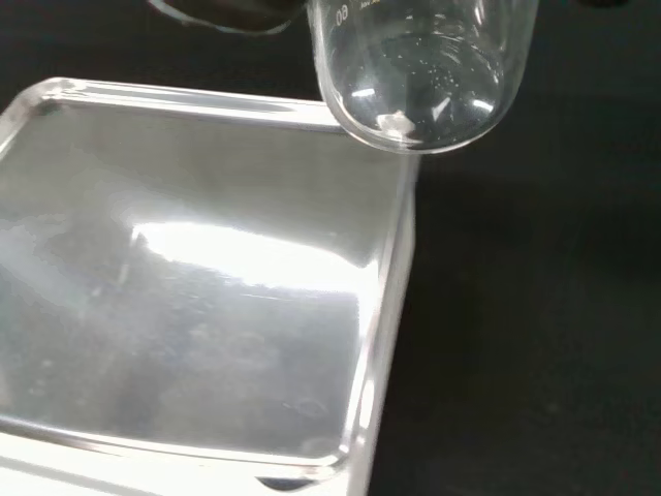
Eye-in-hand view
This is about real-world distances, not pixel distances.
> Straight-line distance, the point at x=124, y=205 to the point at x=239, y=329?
Just about 8.1 centimetres.
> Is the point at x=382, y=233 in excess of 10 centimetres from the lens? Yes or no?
Yes
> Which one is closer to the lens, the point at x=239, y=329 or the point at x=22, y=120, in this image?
The point at x=239, y=329 is closest.
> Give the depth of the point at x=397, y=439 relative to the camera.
19.1 centimetres, roughly.
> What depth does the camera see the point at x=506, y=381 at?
Estimated at 20.1 centimetres.
